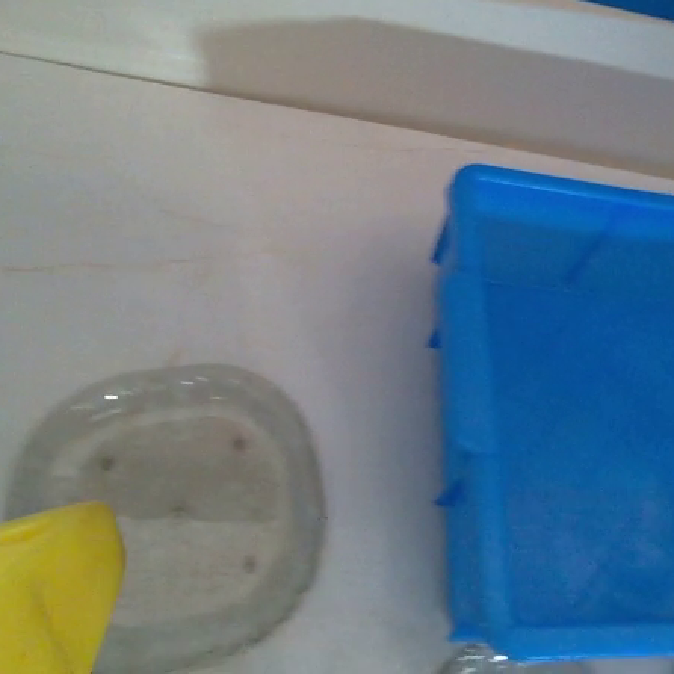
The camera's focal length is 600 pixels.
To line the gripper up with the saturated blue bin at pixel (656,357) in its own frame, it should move 16.9 cm to the right and 13.5 cm down.
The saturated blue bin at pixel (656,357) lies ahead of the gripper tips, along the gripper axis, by 28.8 cm.
